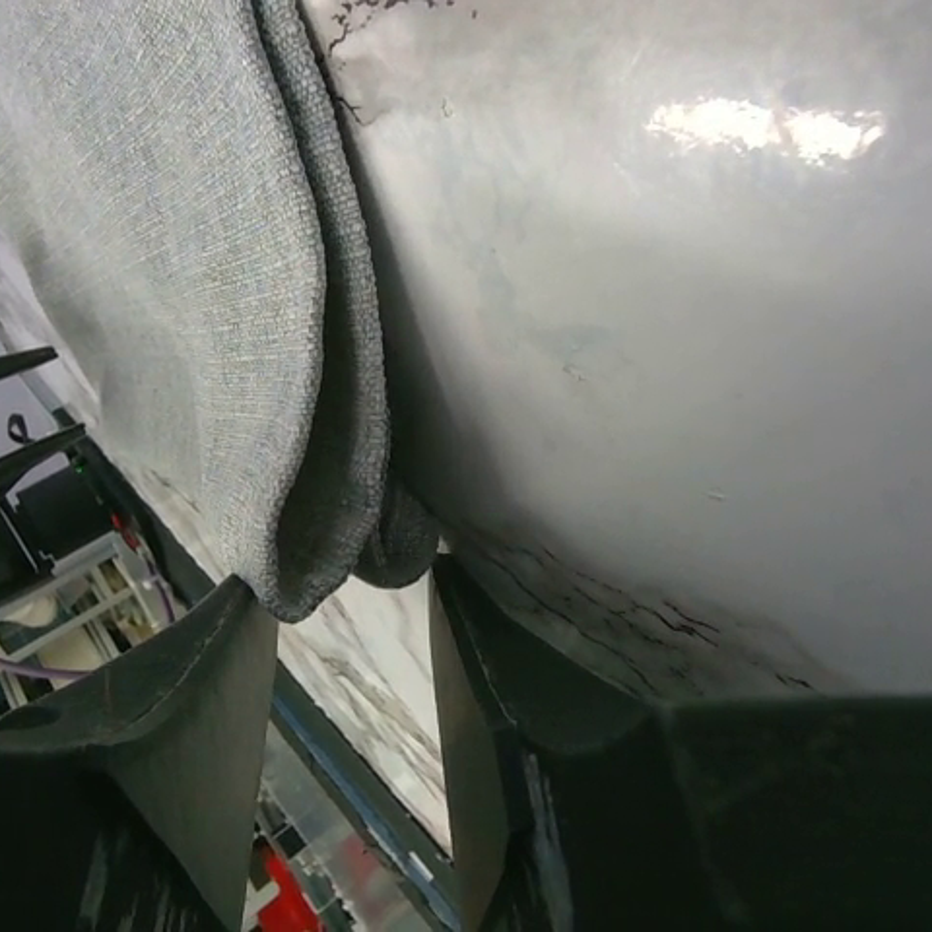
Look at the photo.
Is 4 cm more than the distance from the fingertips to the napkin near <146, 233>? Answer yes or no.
No
